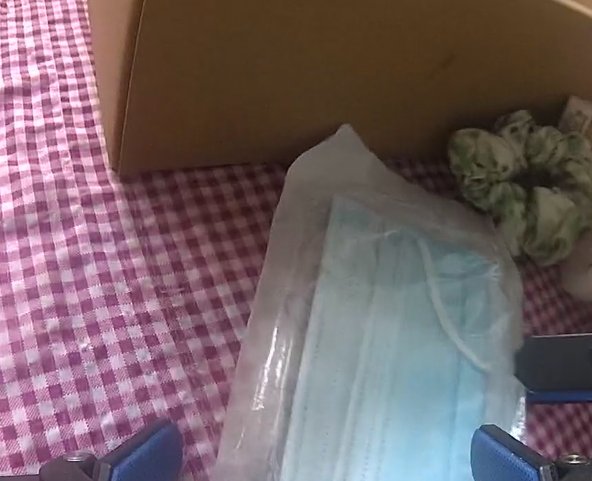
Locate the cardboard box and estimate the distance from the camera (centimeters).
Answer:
(360, 48), 18.3 centimeters

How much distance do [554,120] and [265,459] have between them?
0.802ft

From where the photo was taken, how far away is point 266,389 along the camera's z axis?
0.167m

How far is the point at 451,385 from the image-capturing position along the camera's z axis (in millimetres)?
188

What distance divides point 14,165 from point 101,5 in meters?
0.081

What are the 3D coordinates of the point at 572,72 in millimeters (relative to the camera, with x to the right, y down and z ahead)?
(142, -93, 235)

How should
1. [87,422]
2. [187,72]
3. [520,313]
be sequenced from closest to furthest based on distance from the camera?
[87,422]
[187,72]
[520,313]

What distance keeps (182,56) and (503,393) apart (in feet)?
0.577

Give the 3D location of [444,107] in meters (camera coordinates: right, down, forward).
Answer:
(0.069, -0.064, 0.233)

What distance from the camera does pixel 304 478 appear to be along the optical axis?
15.1cm

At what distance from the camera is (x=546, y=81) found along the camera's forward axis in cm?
23.7

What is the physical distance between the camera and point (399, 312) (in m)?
0.202

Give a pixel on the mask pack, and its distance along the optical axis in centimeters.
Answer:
(381, 351), 18.9 centimeters

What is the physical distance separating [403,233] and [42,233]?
0.150m

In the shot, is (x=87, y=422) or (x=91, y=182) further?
(x=91, y=182)

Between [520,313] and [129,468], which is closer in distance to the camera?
[129,468]

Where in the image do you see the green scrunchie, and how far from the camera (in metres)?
(529, 193), 0.244 metres

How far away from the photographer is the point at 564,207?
0.231m

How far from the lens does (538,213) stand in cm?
23.0

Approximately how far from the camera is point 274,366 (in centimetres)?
17.3
